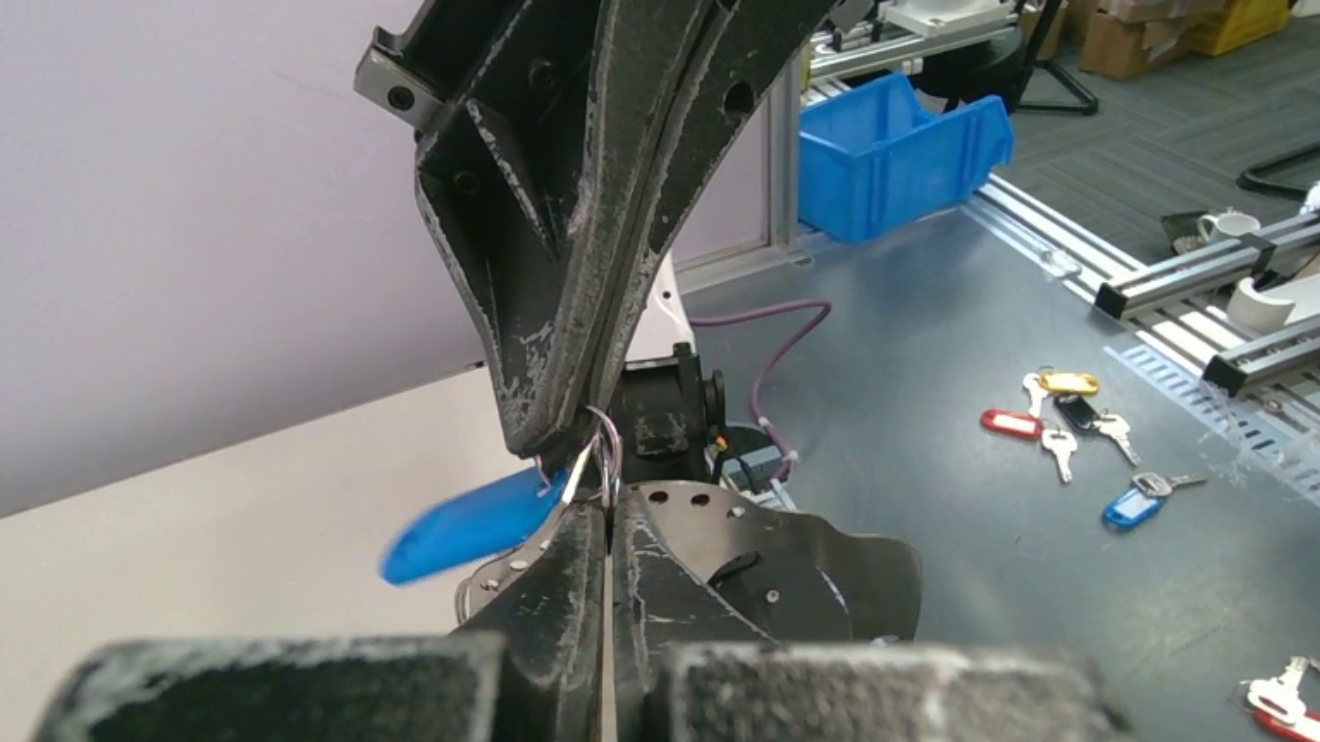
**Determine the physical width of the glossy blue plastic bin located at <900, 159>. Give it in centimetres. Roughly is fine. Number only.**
23

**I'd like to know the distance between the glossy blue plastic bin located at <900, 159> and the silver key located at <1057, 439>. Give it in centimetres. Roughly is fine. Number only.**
35

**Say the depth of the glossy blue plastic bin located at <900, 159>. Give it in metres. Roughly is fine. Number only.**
0.78

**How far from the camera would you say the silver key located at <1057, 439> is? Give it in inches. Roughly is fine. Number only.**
23

